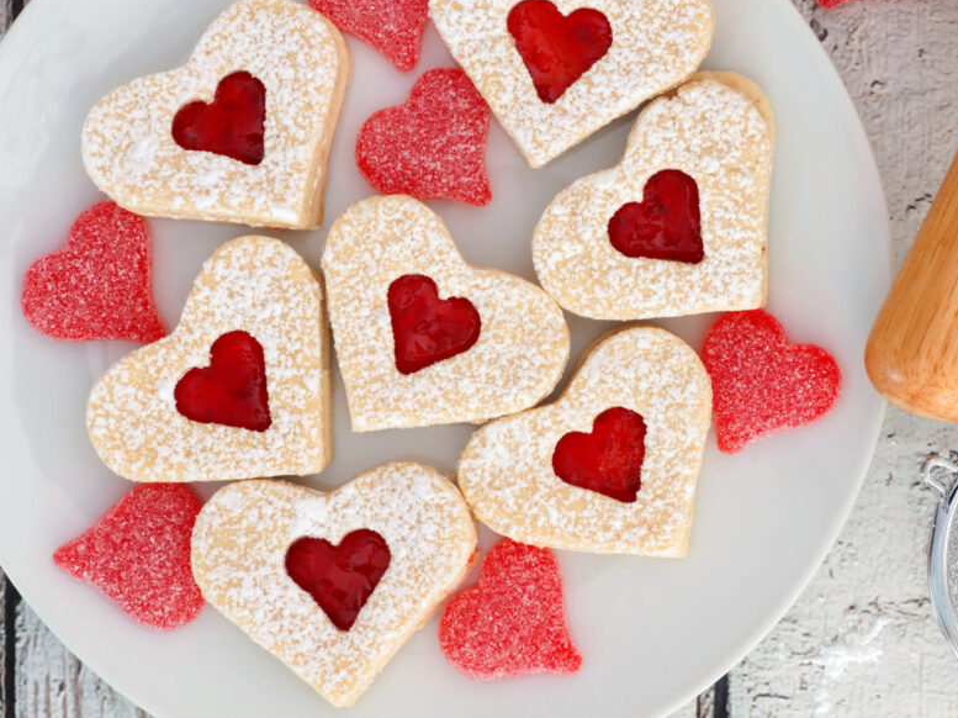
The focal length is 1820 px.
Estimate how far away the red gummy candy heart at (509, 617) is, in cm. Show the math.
Edges: (437, 635), (571, 636)
Physical span ~ 3.2 cm
Span in pixels = sqrt((571 - 437)**2 + (636 - 635)**2) = 134 px
Depth = focal length * physical span / span in pixels = 1820 * 3.2 / 134 = 43.5 cm
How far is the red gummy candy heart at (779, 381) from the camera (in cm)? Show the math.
Edges: (732, 312), (732, 453)
Physical span ~ 3.4 cm
Span in pixels = 453 - 312 = 141 px
Depth = focal length * physical span / span in pixels = 1820 * 3.4 / 141 = 43.9 cm
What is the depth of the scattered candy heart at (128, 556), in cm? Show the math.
Edges: (53, 556), (189, 556)
Physical span ~ 3.2 cm
Span in pixels = 189 - 53 = 136 px
Depth = focal length * physical span / span in pixels = 1820 * 3.2 / 136 = 42.8 cm
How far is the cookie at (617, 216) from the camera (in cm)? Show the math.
Edges: (702, 72), (702, 314)
Physical span ~ 5.8 cm
Span in pixels = 314 - 72 = 242 px
Depth = focal length * physical span / span in pixels = 1820 * 5.8 / 242 = 43.6 cm
